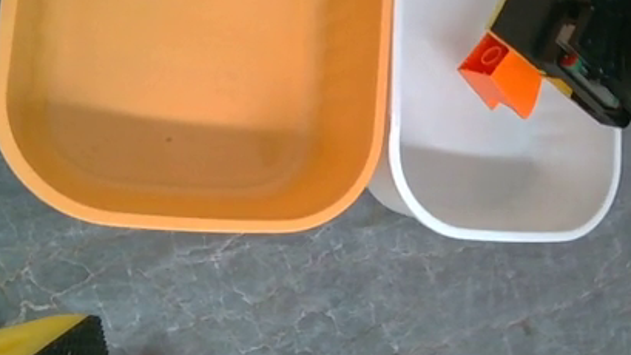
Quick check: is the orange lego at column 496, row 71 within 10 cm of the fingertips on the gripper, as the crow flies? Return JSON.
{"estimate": false}
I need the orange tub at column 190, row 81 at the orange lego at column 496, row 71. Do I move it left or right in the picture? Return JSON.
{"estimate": "right"}
